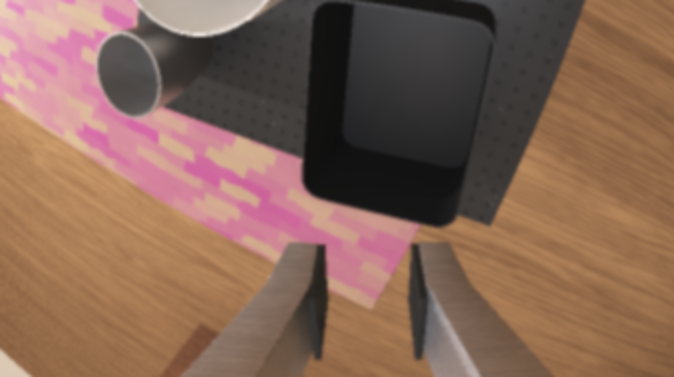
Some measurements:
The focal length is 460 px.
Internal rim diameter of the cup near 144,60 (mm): 79
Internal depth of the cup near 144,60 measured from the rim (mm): 100
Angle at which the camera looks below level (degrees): 55
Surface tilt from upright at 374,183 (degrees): 0
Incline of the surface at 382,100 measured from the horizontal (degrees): 0
